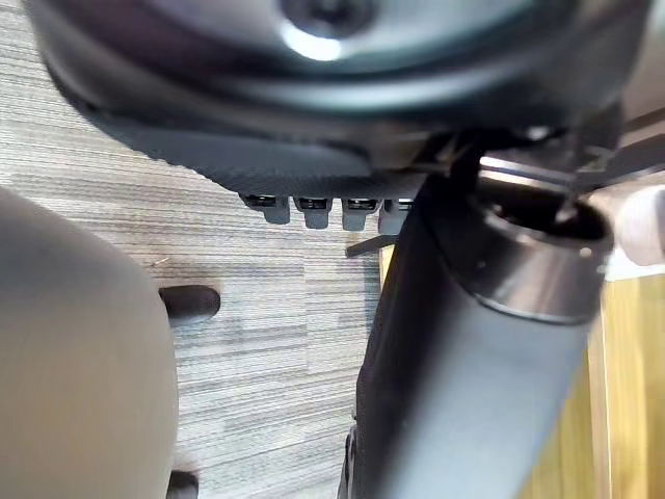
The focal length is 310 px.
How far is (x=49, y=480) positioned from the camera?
0.119 meters

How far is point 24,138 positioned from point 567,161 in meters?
0.652

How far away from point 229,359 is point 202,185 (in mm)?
311

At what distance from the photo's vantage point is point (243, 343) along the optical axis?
1.862 ft

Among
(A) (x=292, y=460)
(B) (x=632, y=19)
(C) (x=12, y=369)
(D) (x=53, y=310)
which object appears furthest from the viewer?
(A) (x=292, y=460)

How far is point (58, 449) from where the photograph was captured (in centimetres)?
12.8

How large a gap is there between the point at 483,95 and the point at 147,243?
0.574 metres

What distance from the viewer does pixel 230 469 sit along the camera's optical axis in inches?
21.51

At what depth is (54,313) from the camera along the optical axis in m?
0.146

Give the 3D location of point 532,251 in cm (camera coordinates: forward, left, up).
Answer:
(3.9, -2.3, 0.2)

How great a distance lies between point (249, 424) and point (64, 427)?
0.489 meters

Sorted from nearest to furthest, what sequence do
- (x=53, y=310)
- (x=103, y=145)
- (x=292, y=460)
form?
(x=53, y=310)
(x=103, y=145)
(x=292, y=460)

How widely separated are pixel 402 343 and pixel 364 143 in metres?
0.033

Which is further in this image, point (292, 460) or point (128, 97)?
point (292, 460)

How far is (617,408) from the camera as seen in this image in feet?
0.928

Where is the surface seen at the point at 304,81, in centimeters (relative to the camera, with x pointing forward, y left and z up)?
(4.0, 0.5, 2.4)

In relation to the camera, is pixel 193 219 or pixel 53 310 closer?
pixel 53 310

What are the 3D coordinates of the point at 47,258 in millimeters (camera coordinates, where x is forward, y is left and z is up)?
(155, 150, 3)

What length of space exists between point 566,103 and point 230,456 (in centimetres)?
66.4

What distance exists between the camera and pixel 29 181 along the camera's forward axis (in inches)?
17.29

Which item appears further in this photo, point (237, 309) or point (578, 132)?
point (237, 309)

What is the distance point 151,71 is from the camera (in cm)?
3.9

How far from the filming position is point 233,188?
0.243 ft
